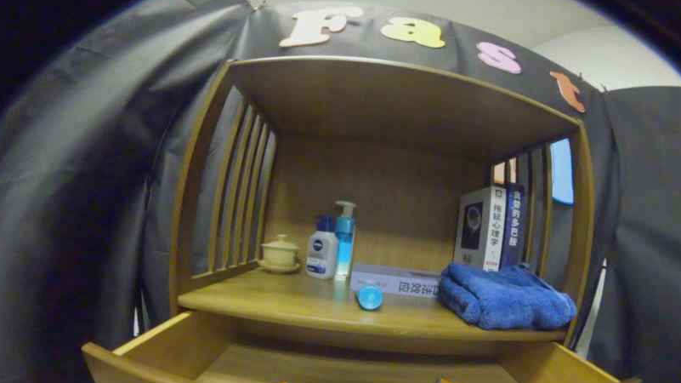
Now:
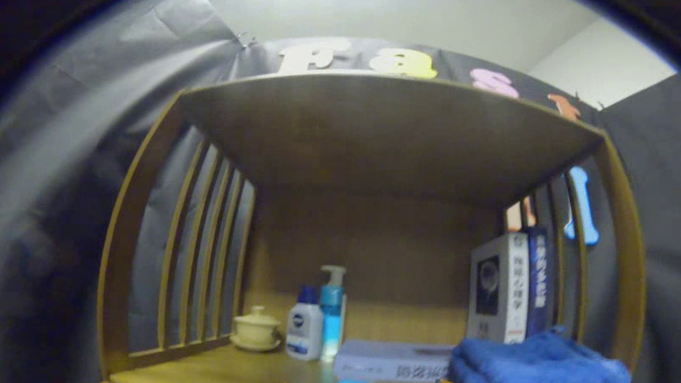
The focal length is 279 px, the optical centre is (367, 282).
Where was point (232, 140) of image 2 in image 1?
[266, 100]
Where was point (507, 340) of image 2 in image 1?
[485, 268]
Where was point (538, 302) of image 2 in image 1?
[511, 242]
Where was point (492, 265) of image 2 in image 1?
[476, 210]
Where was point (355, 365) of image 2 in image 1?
[367, 280]
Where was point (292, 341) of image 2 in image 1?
[312, 263]
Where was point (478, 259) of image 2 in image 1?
[465, 203]
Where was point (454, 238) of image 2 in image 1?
[447, 185]
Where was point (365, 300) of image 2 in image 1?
[370, 231]
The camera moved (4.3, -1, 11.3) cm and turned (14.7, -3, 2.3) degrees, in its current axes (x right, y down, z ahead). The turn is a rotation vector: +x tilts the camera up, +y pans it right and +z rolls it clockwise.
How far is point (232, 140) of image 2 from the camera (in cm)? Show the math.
In image 1: (266, 100)
Lens distortion: too large to triangulate
Estimated depth ≈ 36.9 cm
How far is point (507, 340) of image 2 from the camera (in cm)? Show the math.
In image 1: (485, 268)
Lens distortion: too large to triangulate
Estimated depth ≈ 36.1 cm
